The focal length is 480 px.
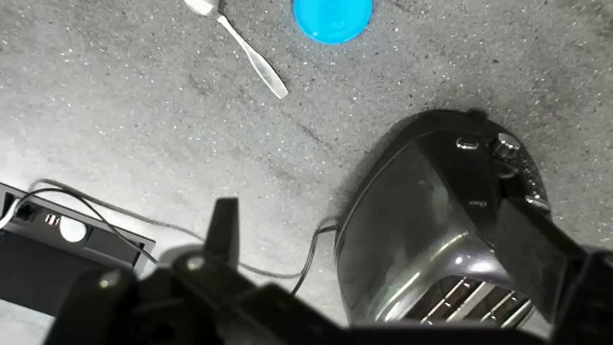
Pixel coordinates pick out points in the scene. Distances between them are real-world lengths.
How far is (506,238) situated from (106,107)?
0.49m

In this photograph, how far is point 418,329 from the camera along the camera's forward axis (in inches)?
3.85

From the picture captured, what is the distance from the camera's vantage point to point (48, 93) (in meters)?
0.53

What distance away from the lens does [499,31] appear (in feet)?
1.54

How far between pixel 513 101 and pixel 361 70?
6.46 inches

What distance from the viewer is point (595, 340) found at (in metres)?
0.09

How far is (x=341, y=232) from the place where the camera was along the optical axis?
620 mm

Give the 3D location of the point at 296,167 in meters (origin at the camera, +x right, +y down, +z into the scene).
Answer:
(-0.013, -0.006, 0.586)

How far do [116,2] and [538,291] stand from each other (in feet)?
1.49

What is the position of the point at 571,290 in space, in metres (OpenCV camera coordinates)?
(0.054, 0.024, 0.102)

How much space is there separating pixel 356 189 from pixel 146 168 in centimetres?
26.7

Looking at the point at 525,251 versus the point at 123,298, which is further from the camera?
the point at 525,251

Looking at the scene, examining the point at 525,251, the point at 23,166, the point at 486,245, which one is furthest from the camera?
the point at 23,166

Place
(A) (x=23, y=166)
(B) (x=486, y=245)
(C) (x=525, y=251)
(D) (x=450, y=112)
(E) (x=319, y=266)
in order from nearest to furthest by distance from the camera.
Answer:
(C) (x=525, y=251), (B) (x=486, y=245), (D) (x=450, y=112), (A) (x=23, y=166), (E) (x=319, y=266)

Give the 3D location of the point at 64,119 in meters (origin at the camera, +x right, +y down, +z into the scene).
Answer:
(-0.287, -0.063, 0.551)

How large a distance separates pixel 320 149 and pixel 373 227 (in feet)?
0.36

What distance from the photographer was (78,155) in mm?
586

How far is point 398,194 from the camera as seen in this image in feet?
1.69

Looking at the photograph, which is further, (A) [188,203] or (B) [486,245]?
(A) [188,203]

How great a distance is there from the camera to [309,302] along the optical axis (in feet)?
2.49

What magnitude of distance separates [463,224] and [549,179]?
0.690ft

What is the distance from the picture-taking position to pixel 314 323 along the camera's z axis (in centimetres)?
8.8

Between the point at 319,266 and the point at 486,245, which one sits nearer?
the point at 486,245
